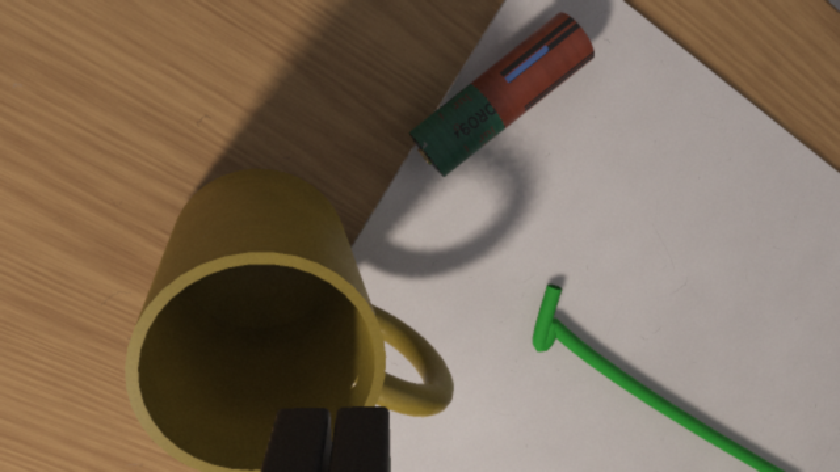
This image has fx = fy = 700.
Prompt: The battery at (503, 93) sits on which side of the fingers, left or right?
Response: I'm going with right.

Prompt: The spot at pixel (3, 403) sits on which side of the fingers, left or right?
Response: I'm going with left.

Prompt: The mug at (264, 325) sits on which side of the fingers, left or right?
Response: I'm going with left.

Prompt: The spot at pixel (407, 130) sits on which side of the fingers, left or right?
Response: I'm going with right.

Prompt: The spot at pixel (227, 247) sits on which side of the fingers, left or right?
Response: I'm going with left.

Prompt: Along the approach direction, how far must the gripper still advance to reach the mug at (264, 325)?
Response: Close to 6.3 inches.

